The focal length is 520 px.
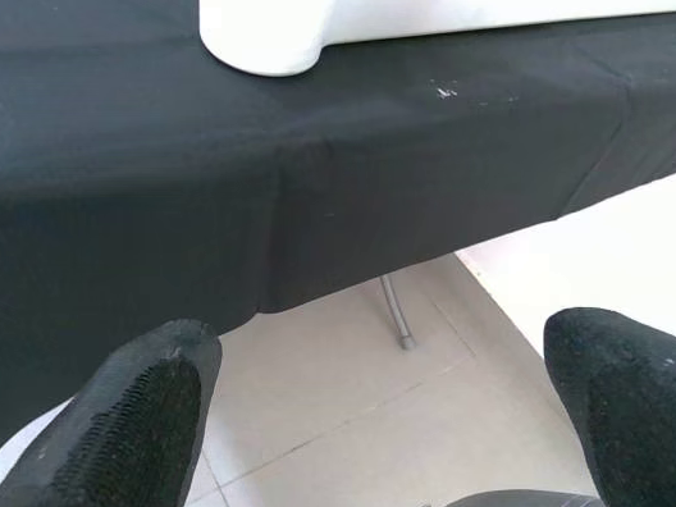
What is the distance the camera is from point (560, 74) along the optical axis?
0.338m

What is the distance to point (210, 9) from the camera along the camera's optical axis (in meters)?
0.235

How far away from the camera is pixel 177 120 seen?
0.221 metres

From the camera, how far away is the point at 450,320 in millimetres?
1131

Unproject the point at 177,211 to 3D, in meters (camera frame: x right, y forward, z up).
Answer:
(-0.071, 0.233, 0.018)

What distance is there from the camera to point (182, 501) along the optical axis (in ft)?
0.271

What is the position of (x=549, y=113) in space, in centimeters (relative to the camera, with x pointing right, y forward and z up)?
(13.4, 32.8, 8.8)

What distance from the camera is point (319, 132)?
0.808 ft

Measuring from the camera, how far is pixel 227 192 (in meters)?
0.240

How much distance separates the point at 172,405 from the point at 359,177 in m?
0.214

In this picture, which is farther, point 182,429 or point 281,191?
point 281,191

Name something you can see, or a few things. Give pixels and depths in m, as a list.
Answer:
- overhanging cloth [190,159]: 0.219 m

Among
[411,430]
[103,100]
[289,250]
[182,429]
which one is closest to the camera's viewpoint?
[182,429]

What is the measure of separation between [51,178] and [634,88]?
0.370m

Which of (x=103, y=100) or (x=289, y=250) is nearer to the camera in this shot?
(x=103, y=100)

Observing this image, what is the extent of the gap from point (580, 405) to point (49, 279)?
0.700 ft

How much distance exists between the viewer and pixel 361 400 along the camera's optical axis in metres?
0.955

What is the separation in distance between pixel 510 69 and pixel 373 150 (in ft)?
0.398
